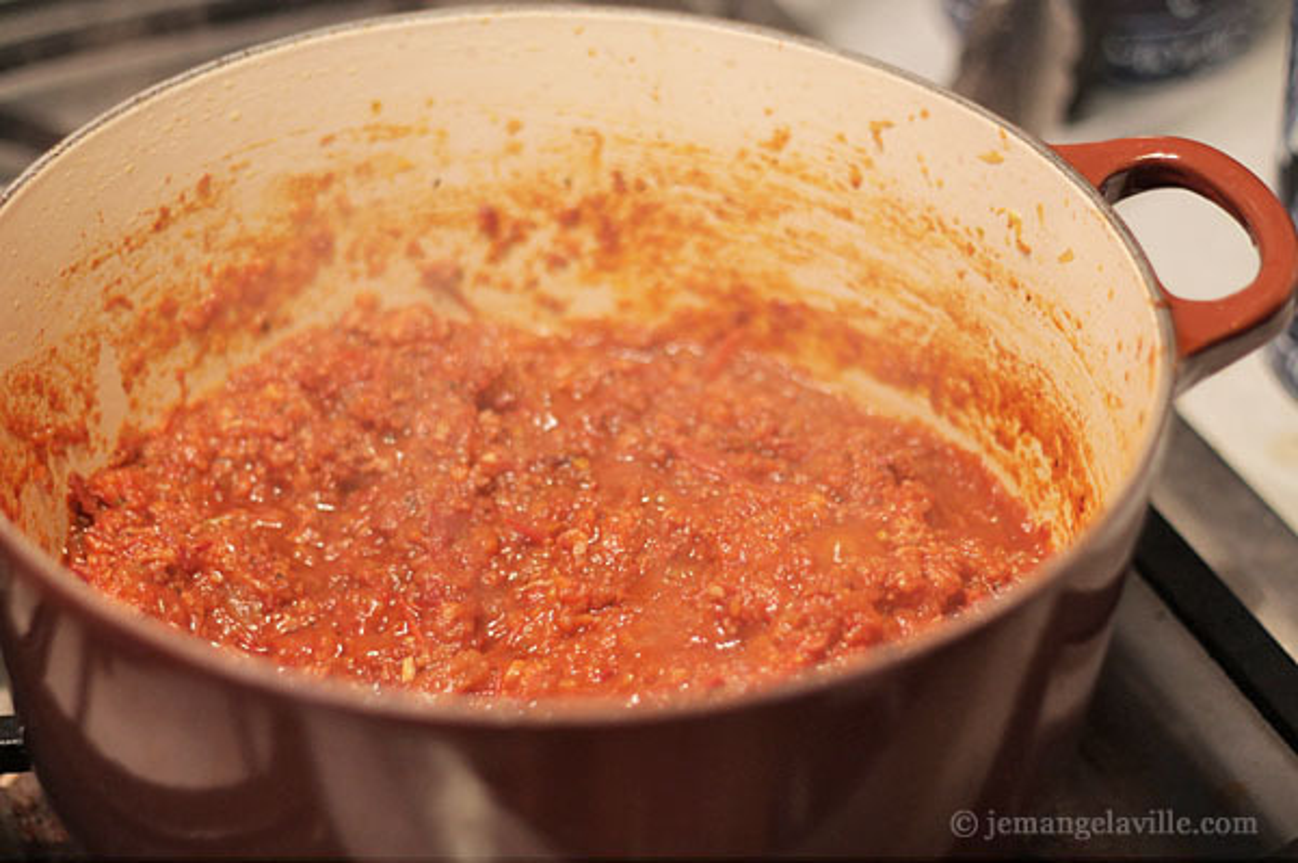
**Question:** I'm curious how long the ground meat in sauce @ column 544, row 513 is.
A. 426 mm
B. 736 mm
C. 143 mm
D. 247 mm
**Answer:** D.

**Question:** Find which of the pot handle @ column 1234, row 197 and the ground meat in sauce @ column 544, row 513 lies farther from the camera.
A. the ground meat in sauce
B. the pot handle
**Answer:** A.

